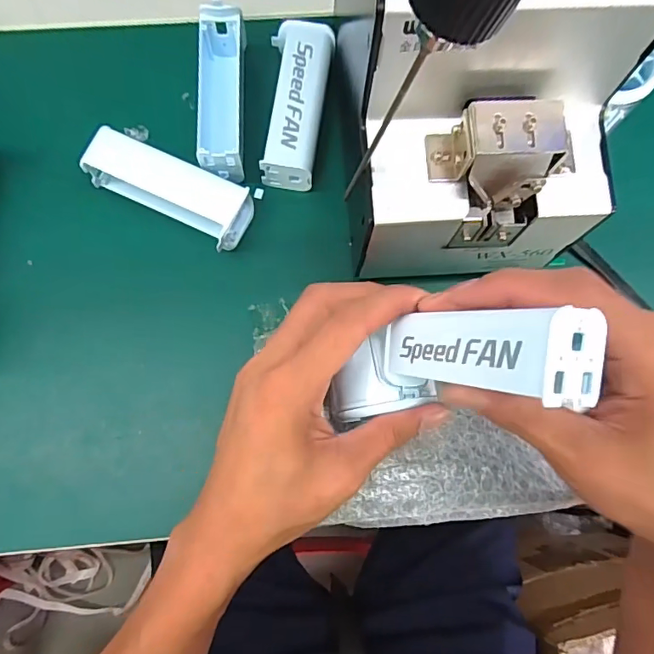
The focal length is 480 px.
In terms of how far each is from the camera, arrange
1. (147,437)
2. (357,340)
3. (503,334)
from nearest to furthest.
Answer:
1. (503,334)
2. (357,340)
3. (147,437)

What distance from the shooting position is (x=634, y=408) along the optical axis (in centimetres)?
18.4

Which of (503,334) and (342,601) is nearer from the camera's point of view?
(503,334)

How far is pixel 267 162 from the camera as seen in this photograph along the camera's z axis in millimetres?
316

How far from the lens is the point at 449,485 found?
282 mm

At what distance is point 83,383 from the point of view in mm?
301

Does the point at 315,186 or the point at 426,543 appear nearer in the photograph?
the point at 315,186

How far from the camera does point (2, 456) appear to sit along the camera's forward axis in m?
0.28

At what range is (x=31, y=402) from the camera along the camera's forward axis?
295 millimetres

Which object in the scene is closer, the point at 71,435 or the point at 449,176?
the point at 449,176

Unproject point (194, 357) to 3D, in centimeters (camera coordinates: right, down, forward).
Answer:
(-8.3, 2.1, 30.3)

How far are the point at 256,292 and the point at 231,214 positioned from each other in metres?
0.05

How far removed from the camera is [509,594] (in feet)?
1.56

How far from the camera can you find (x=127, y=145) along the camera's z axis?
317 mm

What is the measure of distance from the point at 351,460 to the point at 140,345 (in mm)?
159

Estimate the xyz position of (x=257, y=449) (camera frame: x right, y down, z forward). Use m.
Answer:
(-0.032, 0.057, 0.215)

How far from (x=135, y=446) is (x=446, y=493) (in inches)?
7.47

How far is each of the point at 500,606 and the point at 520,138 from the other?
0.43 meters

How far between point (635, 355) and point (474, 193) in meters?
0.11

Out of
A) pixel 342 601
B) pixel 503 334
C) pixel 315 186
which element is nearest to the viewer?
pixel 503 334

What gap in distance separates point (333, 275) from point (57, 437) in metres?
0.20

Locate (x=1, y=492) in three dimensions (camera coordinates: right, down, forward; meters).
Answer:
(-0.195, 0.100, 0.276)

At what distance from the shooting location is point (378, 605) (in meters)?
0.46
